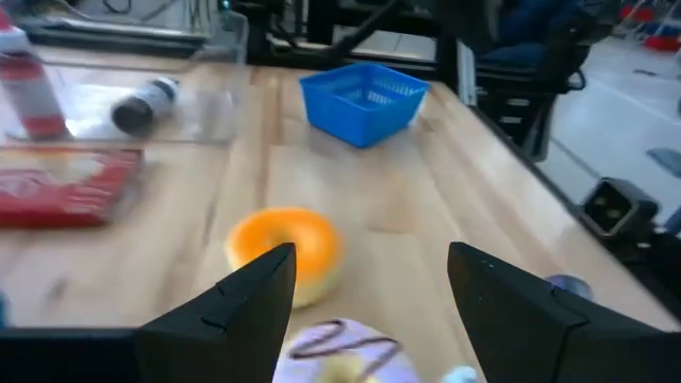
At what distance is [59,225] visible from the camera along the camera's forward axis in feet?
0.833

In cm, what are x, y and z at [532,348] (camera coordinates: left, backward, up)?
(-3.8, -6.8, -3.1)

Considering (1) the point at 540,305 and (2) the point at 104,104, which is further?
(2) the point at 104,104

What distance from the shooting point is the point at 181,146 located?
0.371 metres

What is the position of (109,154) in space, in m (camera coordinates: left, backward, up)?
(0.215, -0.313, 0.037)

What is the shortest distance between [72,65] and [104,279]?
43.1 cm

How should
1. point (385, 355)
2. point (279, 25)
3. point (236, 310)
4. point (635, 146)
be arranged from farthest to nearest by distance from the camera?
point (635, 146) > point (279, 25) > point (385, 355) > point (236, 310)

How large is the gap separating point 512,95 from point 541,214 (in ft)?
1.407

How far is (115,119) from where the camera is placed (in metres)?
0.346

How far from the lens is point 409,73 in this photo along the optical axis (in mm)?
662

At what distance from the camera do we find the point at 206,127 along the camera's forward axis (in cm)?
37.3

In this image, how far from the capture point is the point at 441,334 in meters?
0.232

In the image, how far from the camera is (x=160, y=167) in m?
0.336

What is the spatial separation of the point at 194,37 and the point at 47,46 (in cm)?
21.9

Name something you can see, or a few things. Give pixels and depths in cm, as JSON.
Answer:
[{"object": "orange doughnut", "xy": [317, 243], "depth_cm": 24.5}]

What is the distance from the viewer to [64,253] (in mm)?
241

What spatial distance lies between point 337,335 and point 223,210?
16.3 cm
